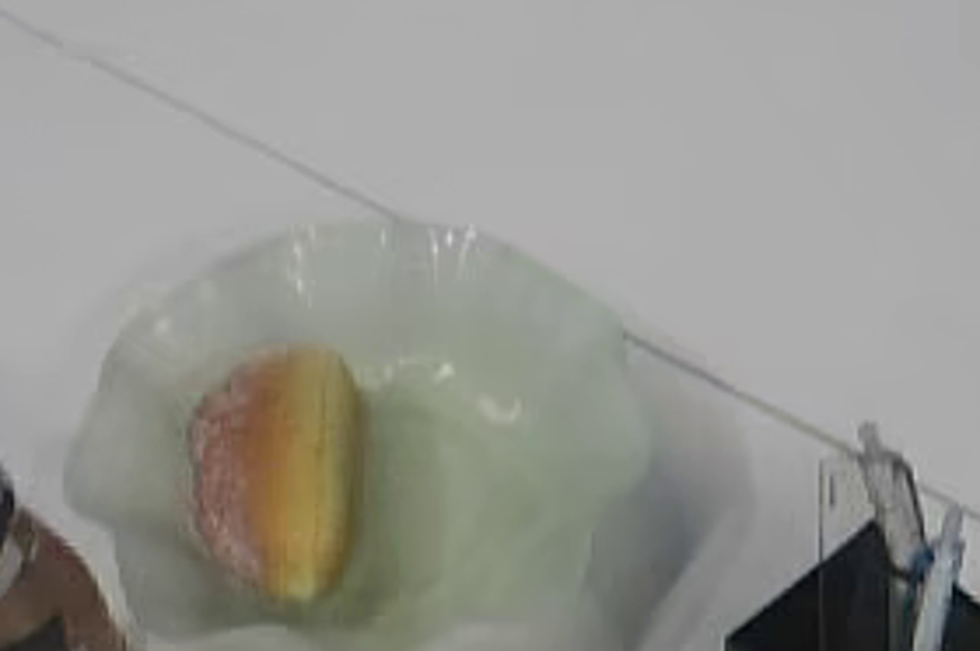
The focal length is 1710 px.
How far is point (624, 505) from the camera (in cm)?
71.1
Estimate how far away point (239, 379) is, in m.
0.670
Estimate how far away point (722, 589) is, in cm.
68.7
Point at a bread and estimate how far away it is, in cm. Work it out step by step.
Location: (281, 428)
Opposite edges: (194, 476), (355, 476)
Size in pixels = 355 - 194 = 161 px
True size ~ 5.8 cm
Distance from the camera = focal length * true size / size in pixels = 1710 * 5.8 / 161 = 61.6 cm
